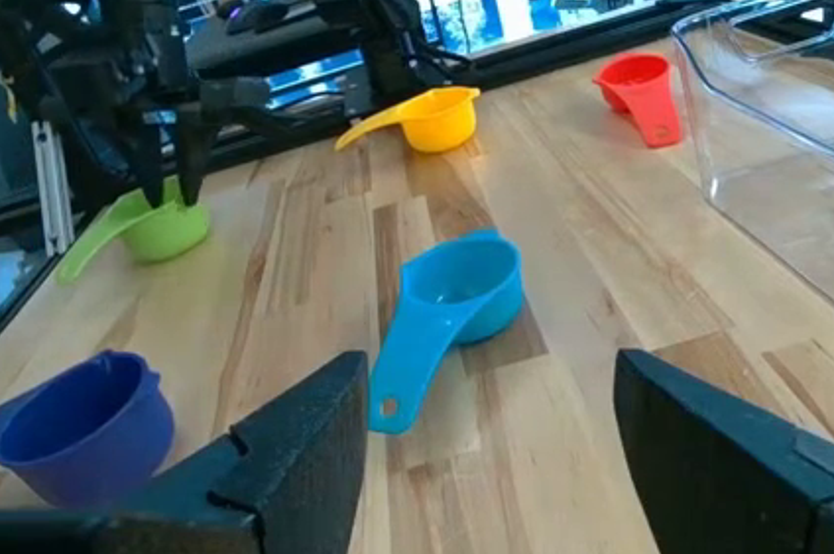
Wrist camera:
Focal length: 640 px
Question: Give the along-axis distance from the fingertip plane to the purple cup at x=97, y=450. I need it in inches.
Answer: 6 inches

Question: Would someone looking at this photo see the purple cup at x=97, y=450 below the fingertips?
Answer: yes

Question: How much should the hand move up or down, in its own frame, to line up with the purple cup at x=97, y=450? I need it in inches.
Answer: down 5 inches

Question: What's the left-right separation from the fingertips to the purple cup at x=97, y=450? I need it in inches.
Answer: left 7 inches

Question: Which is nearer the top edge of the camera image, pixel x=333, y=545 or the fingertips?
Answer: the fingertips

